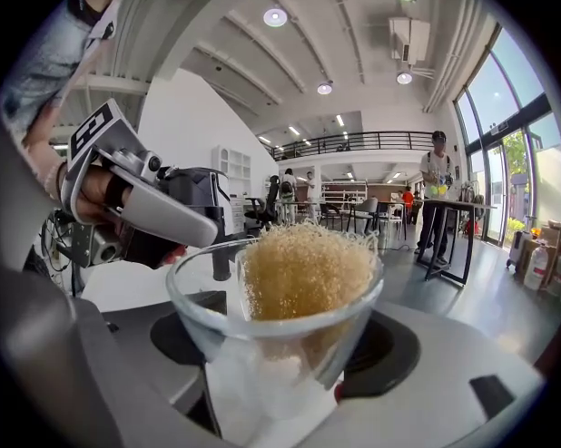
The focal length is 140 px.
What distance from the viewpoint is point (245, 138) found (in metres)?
3.27

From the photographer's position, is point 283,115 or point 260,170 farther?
point 283,115

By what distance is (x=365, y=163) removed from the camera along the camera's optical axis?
15.819 feet

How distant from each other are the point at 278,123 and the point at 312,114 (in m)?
1.80

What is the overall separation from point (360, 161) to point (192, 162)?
546.8 cm

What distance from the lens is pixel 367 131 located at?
442.5 centimetres

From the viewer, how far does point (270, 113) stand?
6.02 metres

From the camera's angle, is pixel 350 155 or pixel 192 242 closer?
pixel 192 242

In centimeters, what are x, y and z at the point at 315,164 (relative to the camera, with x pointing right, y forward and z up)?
(150.1, 552.8, 255.7)

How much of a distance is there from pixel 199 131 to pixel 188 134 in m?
0.26

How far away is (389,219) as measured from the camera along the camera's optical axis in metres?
2.13

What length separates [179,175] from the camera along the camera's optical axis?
1216 millimetres

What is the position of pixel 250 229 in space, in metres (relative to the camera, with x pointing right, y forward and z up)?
(-0.608, 2.786, -0.122)

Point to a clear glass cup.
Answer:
(266,326)

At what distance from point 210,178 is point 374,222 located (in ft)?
9.49

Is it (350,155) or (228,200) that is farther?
(350,155)

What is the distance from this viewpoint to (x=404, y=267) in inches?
46.47

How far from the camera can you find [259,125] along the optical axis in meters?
6.54
